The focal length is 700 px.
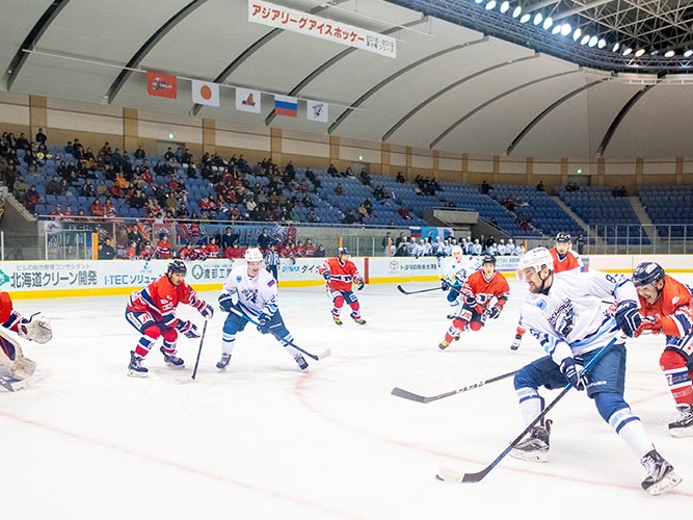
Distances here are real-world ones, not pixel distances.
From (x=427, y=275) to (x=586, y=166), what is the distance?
16.8 meters

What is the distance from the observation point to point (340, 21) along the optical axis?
2028 centimetres

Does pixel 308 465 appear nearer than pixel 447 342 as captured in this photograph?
Yes

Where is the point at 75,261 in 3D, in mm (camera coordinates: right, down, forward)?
(-5969, 34, 15367)

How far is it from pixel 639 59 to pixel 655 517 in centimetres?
2706

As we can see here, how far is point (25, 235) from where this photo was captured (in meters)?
14.5

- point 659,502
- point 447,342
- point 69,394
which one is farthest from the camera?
point 447,342

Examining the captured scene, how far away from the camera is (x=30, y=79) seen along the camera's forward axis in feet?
64.3

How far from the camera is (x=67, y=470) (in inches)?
151

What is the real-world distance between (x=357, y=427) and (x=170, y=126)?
2134 cm

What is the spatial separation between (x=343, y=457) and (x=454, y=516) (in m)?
1.06

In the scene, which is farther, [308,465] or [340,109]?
[340,109]

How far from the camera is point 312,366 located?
7.25 m

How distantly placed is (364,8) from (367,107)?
293 inches

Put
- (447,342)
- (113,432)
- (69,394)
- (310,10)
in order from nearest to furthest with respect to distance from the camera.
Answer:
(113,432) < (69,394) < (447,342) < (310,10)

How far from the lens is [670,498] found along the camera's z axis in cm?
345

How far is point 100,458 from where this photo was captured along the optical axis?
4064 mm

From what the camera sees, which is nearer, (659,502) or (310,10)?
(659,502)

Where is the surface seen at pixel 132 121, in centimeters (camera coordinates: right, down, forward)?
(-717, -465, 2344)

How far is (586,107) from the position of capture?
30842mm

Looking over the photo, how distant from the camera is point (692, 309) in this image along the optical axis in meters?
4.62

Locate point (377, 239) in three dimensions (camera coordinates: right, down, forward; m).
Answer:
(0.94, -0.62, 21.42)

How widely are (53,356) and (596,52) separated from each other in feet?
76.9
